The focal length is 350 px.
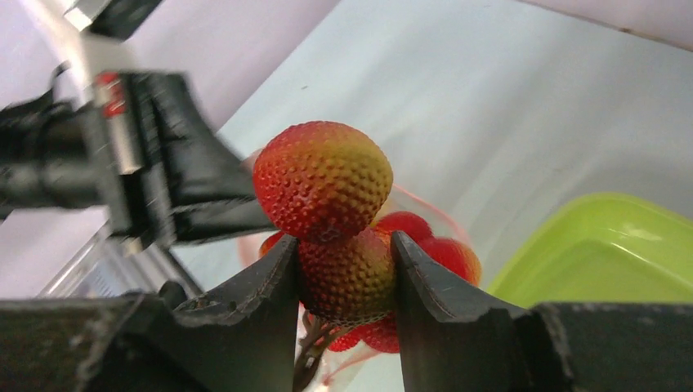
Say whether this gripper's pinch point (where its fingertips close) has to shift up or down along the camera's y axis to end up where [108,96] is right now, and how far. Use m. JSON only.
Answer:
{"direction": "up", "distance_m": 0.067}

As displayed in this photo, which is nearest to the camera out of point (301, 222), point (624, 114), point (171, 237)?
point (301, 222)

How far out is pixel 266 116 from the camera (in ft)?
2.137

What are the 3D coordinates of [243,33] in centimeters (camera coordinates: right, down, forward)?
(-19.7, -30.8, 65.3)

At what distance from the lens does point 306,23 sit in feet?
2.438

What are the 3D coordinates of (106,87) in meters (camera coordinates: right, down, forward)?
(-0.119, -0.054, 0.170)

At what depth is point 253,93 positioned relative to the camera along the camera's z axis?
2.250 feet

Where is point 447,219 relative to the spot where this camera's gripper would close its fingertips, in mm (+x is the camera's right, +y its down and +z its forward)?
(135, 13, 332)

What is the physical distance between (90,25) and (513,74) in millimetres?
543

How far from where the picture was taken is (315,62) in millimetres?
671

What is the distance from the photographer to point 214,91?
0.673m

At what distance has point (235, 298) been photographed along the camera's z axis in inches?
3.07

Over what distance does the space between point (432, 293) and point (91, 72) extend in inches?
7.46

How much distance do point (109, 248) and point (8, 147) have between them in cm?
52.9

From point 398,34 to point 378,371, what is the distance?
55.7 centimetres

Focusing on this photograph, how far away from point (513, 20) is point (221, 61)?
0.520 metres

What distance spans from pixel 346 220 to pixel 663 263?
45.3 cm

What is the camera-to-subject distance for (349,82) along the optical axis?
0.626 m

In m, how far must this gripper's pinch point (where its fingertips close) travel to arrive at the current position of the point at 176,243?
0.120

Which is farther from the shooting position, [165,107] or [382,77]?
[382,77]

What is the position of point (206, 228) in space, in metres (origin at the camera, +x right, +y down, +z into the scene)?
(-0.089, 0.019, 0.219)

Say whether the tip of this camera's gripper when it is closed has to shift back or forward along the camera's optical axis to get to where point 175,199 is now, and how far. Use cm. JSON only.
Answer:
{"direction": "forward", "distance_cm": 5.8}

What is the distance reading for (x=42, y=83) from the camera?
0.482m

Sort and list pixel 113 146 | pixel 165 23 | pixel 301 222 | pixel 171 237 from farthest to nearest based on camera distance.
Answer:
pixel 165 23, pixel 171 237, pixel 113 146, pixel 301 222

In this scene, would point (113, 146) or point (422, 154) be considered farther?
point (422, 154)

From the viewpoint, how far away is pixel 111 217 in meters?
0.187

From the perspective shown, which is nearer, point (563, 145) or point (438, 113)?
point (563, 145)
